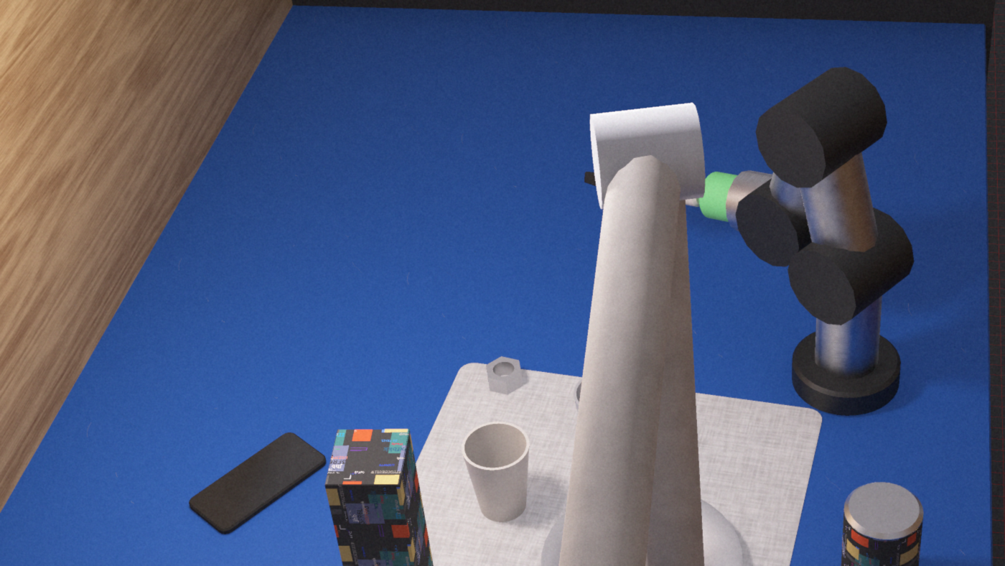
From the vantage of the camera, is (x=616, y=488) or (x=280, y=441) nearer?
(x=616, y=488)

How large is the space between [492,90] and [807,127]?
0.84 meters

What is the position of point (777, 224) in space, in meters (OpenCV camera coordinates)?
(0.298, -0.064, 1.855)

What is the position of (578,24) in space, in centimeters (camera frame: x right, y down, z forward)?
(11.5, -38.9, 257.0)

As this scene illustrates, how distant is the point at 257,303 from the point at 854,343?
0.74 metres

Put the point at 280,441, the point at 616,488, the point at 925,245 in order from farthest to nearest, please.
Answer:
the point at 925,245 → the point at 280,441 → the point at 616,488

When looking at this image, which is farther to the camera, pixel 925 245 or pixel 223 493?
pixel 925 245

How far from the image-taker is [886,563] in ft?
5.31

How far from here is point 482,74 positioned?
2488 mm

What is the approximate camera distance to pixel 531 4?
2.60 meters

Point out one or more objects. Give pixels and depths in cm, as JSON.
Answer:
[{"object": "phone", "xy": [257, 483], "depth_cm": 187.0}]

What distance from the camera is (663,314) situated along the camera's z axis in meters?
1.01

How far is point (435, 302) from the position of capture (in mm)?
2094

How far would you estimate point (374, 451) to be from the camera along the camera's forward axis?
5.180ft

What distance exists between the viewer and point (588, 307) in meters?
2.06

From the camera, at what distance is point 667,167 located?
106.5 cm

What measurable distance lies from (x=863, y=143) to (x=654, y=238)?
0.76 m

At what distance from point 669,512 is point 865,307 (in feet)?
2.12
